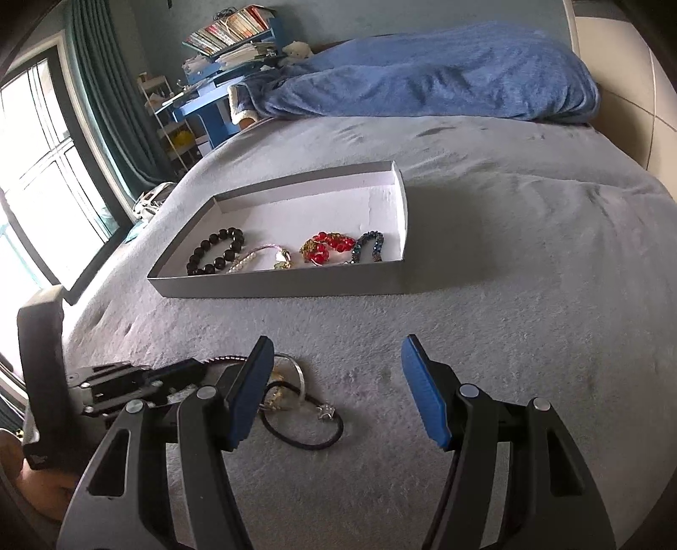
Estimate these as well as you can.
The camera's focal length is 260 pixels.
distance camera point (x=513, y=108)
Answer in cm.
About 51.8 centimetres.
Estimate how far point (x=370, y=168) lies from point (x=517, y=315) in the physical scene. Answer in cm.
About 24.7 centimetres.
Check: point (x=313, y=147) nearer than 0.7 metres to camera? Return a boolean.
True
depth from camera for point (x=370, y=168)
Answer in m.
About 0.315 metres.
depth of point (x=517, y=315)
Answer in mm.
About 161 millimetres.
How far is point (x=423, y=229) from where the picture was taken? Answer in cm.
About 25.5 centimetres.
